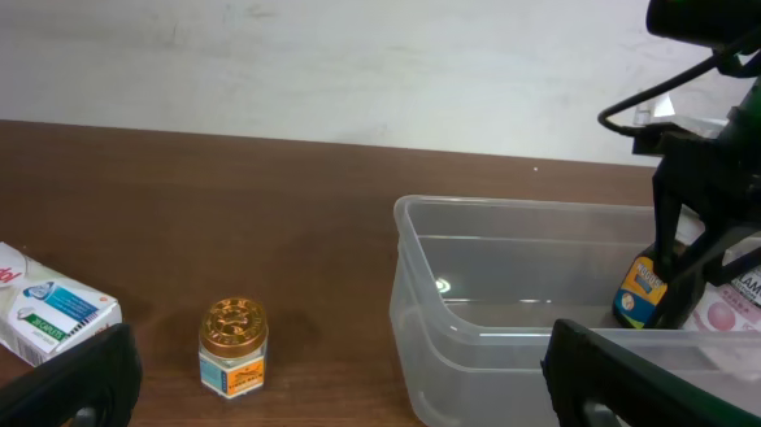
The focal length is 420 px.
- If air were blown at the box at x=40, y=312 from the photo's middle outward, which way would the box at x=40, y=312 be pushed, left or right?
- left
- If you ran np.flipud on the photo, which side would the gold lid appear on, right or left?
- left
